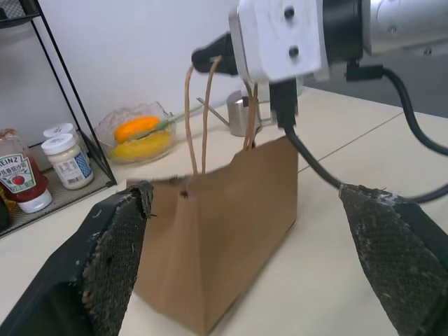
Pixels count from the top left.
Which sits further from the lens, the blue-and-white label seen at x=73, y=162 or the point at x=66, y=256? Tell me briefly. the blue-and-white label seen at x=73, y=162
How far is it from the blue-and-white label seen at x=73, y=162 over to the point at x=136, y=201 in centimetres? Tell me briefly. My estimate is 48.4 cm.
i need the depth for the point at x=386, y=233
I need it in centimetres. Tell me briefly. It's 7.4 cm away.
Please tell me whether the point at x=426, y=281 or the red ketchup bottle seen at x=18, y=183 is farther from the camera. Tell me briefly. The red ketchup bottle seen at x=18, y=183 is the farther one.
